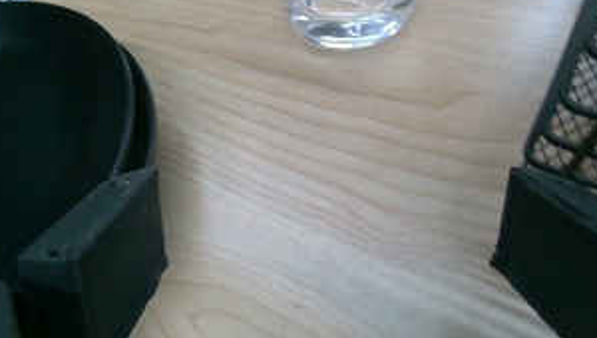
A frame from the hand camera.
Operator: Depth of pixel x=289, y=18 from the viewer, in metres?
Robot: Approx. 0.228 metres
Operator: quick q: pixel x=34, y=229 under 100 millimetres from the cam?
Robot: No
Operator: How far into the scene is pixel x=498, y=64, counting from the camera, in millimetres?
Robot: Approx. 189 millimetres
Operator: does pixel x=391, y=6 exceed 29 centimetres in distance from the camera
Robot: No
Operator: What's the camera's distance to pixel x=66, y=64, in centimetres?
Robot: Approx. 19.9 centimetres
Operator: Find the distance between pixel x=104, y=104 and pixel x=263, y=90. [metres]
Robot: Approx. 0.069 metres
